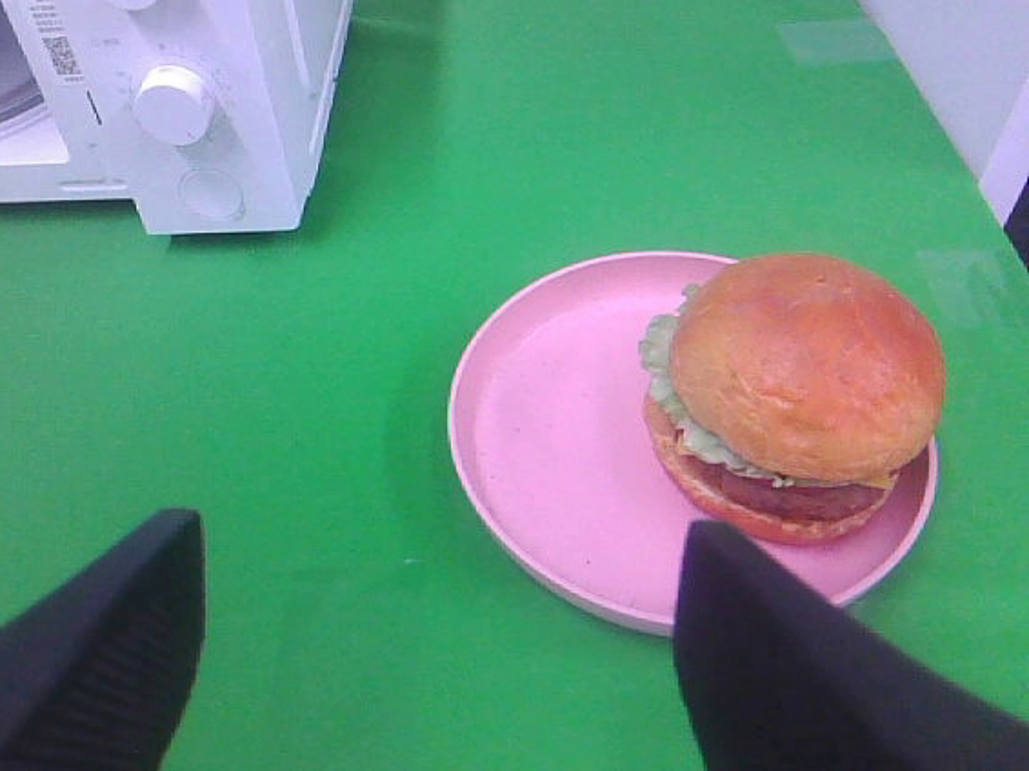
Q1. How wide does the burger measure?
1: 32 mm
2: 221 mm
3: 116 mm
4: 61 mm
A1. 3

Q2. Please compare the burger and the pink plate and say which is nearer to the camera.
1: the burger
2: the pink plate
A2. 1

